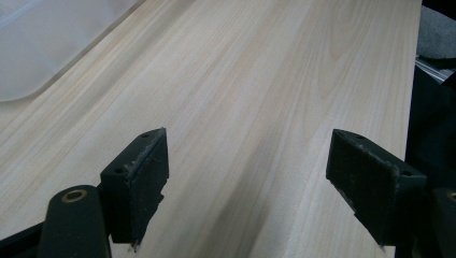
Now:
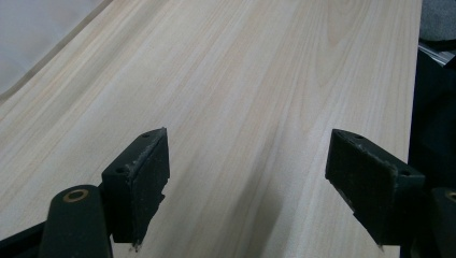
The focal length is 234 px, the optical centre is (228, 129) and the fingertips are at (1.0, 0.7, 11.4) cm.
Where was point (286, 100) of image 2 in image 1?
[290, 109]
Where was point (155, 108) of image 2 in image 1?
[168, 112]
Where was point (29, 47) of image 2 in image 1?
[58, 53]
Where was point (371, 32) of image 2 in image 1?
[371, 49]
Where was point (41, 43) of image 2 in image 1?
[68, 49]
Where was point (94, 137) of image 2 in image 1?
[111, 136]
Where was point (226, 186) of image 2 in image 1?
[232, 186]
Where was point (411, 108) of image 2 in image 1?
[407, 121]
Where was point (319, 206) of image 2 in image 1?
[319, 209]
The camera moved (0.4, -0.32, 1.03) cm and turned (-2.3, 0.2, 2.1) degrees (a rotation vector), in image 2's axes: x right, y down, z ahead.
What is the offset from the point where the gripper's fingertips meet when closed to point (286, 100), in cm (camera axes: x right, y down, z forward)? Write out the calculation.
Match in image 1: (290, 109)
Lens distortion: small
Corrected for the turn = (290, 109) rotated by (2.3, -0.2, -2.1) degrees = (288, 97)
Shift in y = 97 - 100 = -3 px, too small to triangulate
Estimated depth ≈ 15.4 cm
Right of the camera = (x - centre x) · depth / focal length = (286 - 228) · 15.4 / 234 = 3.8 cm
Down from the camera = (y - centre y) · depth / focal length = (100 - 129) · 15.4 / 234 = -1.9 cm
From the fingertips = (right, down, depth) - fingertips = (3.8, -1.9, 15.4) - (1.0, 0.7, 11.4) = (2.8, -2.6, 4.0) cm
Between the fingers? no
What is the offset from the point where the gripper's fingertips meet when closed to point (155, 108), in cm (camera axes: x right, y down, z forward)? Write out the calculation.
Match in image 1: (168, 112)
Lens distortion: small
Corrected for the turn = (168, 112) rotated by (2.3, -0.2, -2.1) degrees = (166, 105)
Shift in x = 166 - 155 = 11 px
Pixels from centre = 166 - 228 = -62 px
Depth = (focal length · move right - pixels from centre · move ahead) / shift = (234 · 0.4 - (-62) · 1.03) / 11 = (93.6 - (-63.86)) / 11 = 157.46 / 11 = 14.3 cm
Right of the camera = (x - centre x) · depth / focal length = (155 - 228) · 14.3 / 234 = -4.5 cm
Down from the camera = (y - centre y) · depth / focal length = (108 - 129) · 14.3 / 234 = -1.3 cm
From the fingertips = (right, down, depth) - fingertips = (-4.5, -1.3, 14.3) - (1.0, 0.7, 11.4) = (-5.5, -2.0, 2.9) cm
Between the fingers? no
